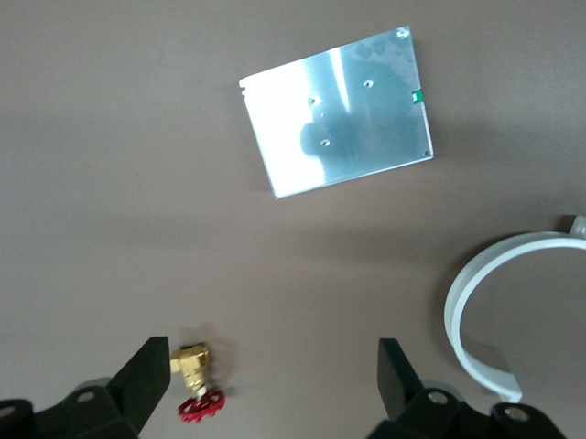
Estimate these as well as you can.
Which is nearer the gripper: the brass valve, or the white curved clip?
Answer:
The brass valve.
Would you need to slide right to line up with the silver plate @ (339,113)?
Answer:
Yes.
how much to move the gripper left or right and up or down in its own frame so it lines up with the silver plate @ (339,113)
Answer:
0.043 m right, 0.136 m up.
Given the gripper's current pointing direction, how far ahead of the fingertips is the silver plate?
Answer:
0.120 m.
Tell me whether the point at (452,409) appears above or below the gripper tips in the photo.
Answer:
Below.
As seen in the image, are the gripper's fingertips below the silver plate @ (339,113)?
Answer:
Yes.
